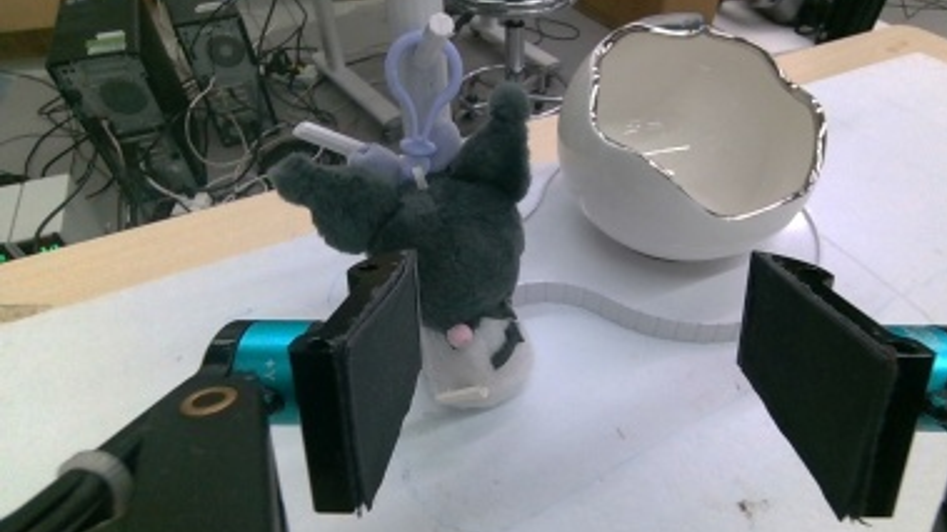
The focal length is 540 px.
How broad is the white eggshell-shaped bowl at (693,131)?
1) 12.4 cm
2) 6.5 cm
1
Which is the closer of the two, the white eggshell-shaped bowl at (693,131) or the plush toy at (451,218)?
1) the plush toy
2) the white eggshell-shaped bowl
1
